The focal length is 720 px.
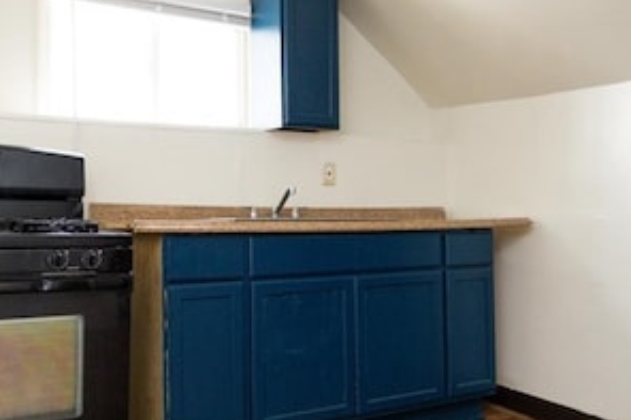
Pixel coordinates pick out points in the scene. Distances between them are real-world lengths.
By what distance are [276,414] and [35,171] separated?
4.06ft

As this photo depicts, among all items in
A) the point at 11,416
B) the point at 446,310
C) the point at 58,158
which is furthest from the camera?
the point at 446,310

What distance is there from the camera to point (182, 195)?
325 centimetres

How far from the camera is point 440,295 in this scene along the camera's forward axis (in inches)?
125

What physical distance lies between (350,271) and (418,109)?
141 centimetres

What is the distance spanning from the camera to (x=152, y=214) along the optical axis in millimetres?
3160

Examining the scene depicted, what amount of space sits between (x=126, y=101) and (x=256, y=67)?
0.65 meters

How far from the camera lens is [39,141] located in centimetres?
296

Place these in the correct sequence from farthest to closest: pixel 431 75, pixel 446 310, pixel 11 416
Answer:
pixel 431 75 → pixel 446 310 → pixel 11 416

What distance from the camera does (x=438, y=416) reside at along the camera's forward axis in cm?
322

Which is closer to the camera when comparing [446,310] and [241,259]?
[241,259]

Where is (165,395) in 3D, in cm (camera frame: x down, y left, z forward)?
(65, 52, 252)

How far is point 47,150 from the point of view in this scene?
282 cm

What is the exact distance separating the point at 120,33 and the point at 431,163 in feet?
5.78

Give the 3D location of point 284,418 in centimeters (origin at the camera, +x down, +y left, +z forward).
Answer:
(79, 12, 274)

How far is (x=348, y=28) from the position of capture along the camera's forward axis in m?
3.78

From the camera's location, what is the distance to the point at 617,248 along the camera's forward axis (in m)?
3.01

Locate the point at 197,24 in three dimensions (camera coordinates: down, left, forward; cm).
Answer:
(-87, 55, 344)

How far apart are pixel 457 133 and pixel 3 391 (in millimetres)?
2656

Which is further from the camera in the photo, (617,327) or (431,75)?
(431,75)

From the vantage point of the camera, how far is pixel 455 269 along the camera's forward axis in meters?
3.22

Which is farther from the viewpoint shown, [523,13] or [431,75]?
[431,75]

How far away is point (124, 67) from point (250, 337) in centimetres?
138
